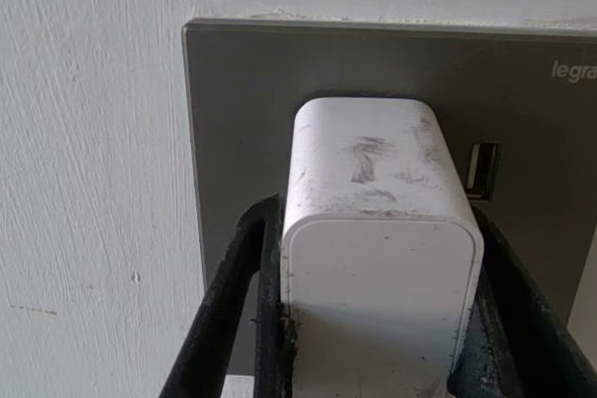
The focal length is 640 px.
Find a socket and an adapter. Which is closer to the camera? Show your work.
Socket: at (562, 139), depth ≈ 13.2 cm
Adapter: at (379, 277), depth ≈ 9.6 cm
Depths: 9.6 < 13.2
Answer: adapter
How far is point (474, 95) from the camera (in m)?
0.129
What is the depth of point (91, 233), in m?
0.162
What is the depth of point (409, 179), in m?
0.099
